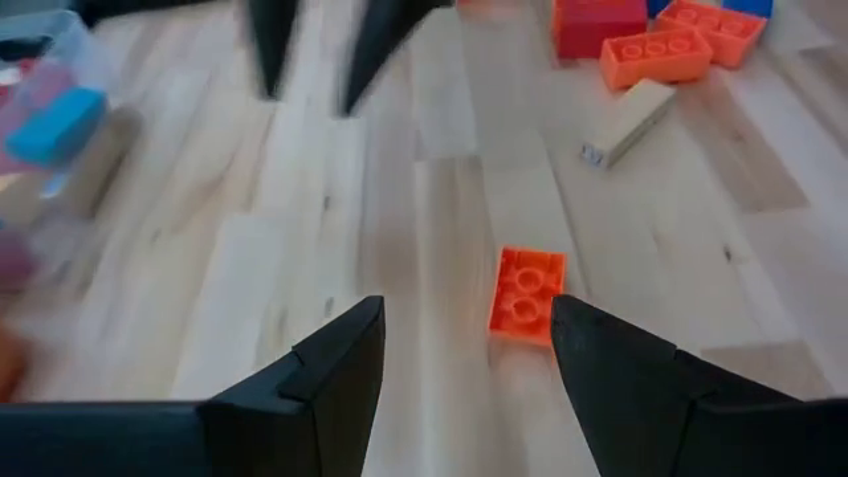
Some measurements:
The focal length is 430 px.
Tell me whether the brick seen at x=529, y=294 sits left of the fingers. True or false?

false

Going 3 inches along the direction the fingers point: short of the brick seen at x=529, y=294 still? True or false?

true

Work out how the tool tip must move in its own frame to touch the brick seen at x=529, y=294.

right by 1.5 inches, down by 1.5 inches, forward by 3.5 inches

